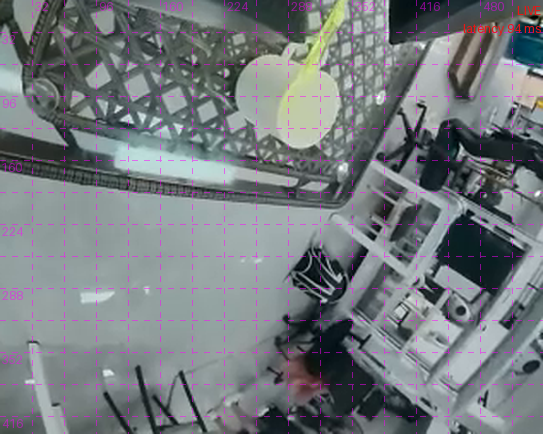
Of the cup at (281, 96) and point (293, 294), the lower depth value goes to the cup at (281, 96).
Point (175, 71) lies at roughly 0.24 m from the camera.
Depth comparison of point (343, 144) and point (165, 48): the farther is point (343, 144).
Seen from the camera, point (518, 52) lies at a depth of 1.89 m.
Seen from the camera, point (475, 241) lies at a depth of 1.23 m.
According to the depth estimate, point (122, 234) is 1.01 m from the camera.
